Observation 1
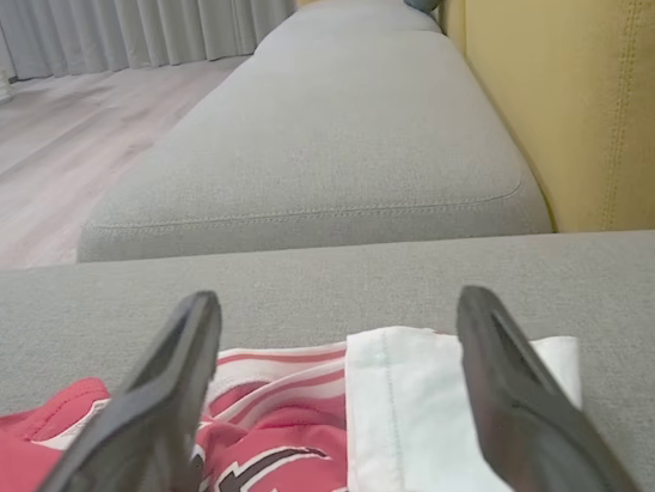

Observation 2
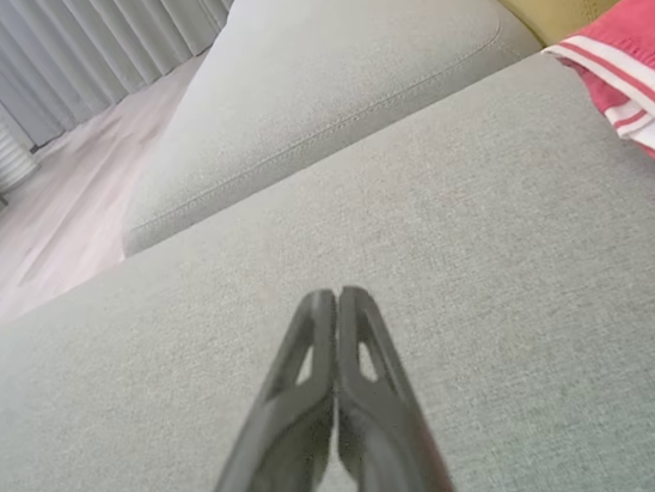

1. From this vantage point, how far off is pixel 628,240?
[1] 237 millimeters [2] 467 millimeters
1
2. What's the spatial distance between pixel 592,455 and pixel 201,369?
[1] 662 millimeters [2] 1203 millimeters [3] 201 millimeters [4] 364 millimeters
3
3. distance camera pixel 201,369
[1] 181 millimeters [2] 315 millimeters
2
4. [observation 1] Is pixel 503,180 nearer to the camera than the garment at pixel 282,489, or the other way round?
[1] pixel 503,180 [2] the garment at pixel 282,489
2
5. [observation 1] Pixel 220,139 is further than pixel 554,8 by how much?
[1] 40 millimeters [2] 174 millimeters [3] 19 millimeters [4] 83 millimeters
2
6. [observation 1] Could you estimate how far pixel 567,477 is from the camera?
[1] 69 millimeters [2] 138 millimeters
1
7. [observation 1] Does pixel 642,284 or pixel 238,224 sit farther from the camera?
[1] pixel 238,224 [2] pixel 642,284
1
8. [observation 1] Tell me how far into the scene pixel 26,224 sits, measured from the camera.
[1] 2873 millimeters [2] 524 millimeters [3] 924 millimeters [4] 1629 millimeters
4
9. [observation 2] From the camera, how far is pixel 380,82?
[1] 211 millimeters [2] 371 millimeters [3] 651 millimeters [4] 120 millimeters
3
